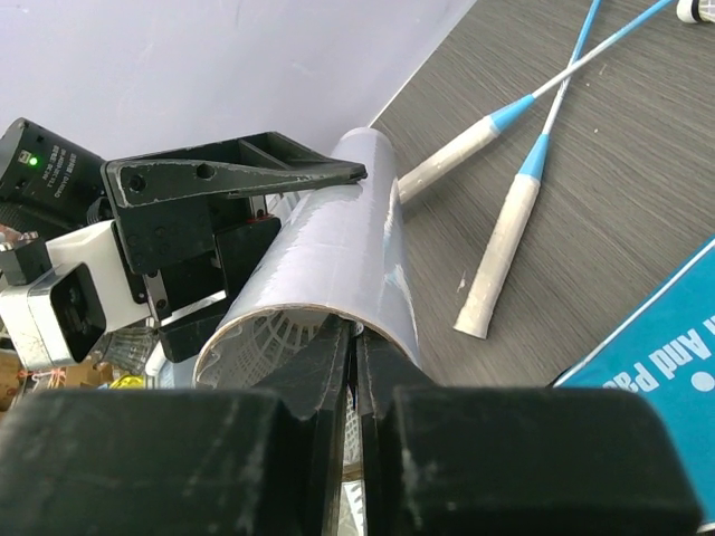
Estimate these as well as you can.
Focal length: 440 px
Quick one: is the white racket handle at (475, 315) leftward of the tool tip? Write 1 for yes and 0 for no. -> 0
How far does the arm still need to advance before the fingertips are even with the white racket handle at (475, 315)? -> Estimated 5.5 in.
